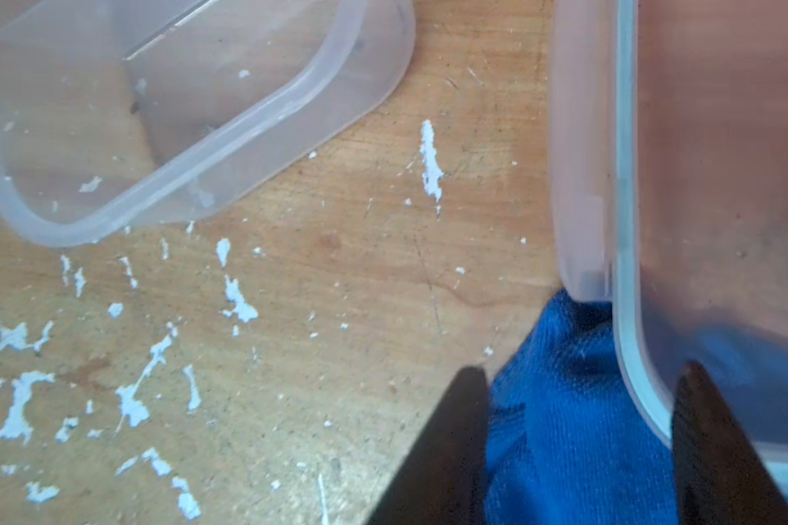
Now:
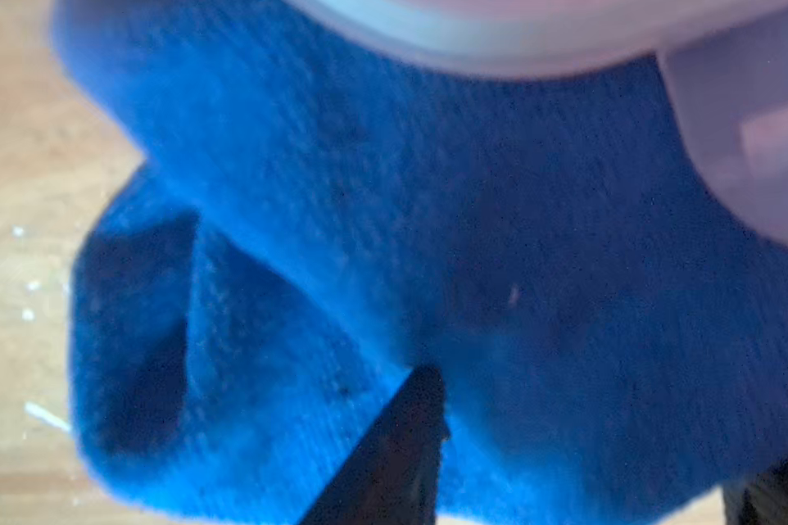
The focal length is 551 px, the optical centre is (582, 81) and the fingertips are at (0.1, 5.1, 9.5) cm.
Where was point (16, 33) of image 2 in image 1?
[428, 321]
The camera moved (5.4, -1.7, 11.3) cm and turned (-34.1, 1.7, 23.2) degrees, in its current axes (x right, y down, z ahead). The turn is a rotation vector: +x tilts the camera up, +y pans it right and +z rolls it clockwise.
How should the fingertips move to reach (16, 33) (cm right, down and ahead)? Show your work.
Match in image 1: (428, 321)
Lens distortion: small
Corrected for the turn = (428, 321) rotated by (34.1, -1.7, -23.2) degrees = (460, 28)
Parallax in x = 460 - 16 = 444 px
Pixels from centre = 460 - 582 = -122 px
Depth = (focal length × move right - pixels from centre × move ahead) / parallax = (551 × 5.4 - (-122) × 11.3) / 444 = (2975.4 - (-1378.6)) / 444 = 4354 / 444 = 9.8 cm
Right of the camera = (x - centre x) × depth / focal length = (16 - 582) × 9.8 / 551 = -10.1 cm
Down from the camera = (y - centre y) × depth / focal length = (33 - 81) × 9.8 / 551 = -0.9 cm
Offset = (right, down, depth) - fingertips = (-10.1, -0.9, 9.8) - (0.1, 5.1, 9.5) = (-10.2, -6.0, 0.3) cm
Between the fingers? no
